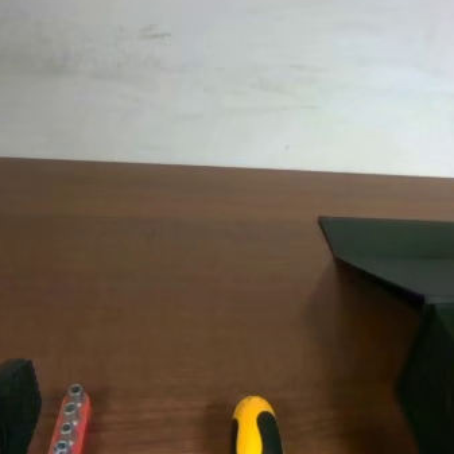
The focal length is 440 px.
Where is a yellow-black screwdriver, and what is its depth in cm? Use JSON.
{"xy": [256, 439], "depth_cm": 23.5}
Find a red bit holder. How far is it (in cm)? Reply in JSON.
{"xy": [74, 416], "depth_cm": 25.3}
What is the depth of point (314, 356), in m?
0.334
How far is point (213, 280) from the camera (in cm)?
40.4
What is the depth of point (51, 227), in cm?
45.4
